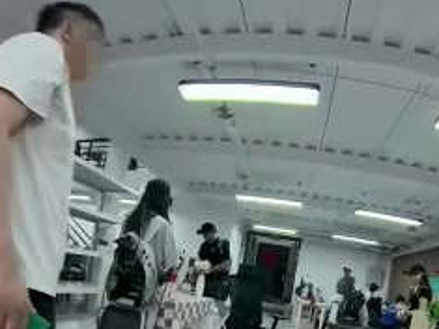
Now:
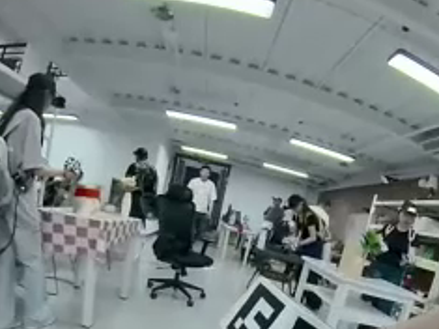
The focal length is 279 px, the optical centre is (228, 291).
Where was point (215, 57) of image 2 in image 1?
[275, 143]
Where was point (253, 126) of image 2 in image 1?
[318, 201]
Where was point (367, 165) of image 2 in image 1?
[436, 226]
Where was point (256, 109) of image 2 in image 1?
[319, 185]
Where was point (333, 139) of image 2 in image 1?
[398, 205]
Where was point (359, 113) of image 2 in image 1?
[419, 176]
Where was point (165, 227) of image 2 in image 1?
[236, 305]
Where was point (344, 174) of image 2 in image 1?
[415, 238]
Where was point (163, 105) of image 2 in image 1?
[233, 190]
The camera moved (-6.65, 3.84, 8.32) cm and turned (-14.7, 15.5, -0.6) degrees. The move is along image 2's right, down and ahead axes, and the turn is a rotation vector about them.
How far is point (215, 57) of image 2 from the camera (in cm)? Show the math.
Match in image 1: (275, 143)
Lens distortion: too large to triangulate
Depth by eye ≈ 281.3 cm
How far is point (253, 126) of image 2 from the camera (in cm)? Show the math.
Match in image 1: (318, 201)
Lens distortion: too large to triangulate
Depth by eye ≈ 468.9 cm
